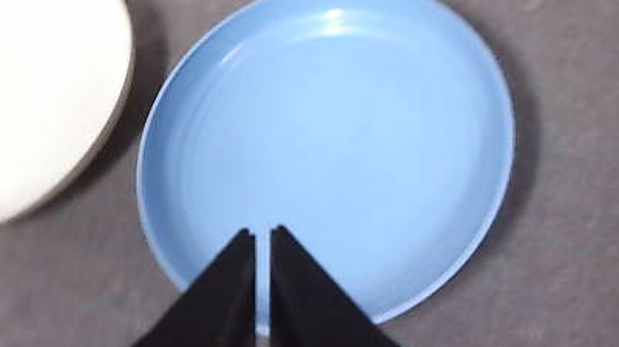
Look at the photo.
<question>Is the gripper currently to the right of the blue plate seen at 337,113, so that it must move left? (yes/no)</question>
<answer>no</answer>
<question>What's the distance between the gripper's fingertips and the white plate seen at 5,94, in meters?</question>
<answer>It measures 0.402 meters.</answer>
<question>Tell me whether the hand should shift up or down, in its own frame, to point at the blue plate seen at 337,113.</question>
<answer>In the gripper's own frame, pointing straight at the blue plate seen at 337,113 requires the gripper to move down.</answer>
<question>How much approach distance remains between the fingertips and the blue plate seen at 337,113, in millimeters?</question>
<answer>Roughly 250 millimeters.</answer>
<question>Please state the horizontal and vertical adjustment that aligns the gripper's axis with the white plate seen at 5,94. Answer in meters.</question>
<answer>Move 0.176 meters to the left and 0.110 meters down.</answer>
